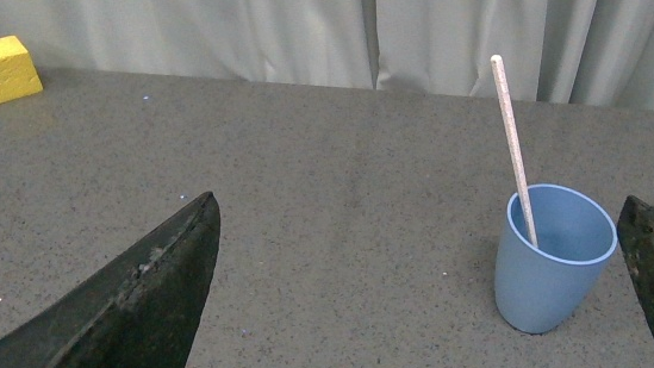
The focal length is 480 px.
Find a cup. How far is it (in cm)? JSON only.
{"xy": [553, 261], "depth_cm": 31.4}
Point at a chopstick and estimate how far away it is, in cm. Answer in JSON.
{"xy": [514, 145], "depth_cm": 33.0}
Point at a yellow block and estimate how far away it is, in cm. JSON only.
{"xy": [12, 67], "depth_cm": 60.4}
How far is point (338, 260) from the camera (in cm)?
43.2
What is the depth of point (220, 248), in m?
0.423
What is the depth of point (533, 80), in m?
0.667
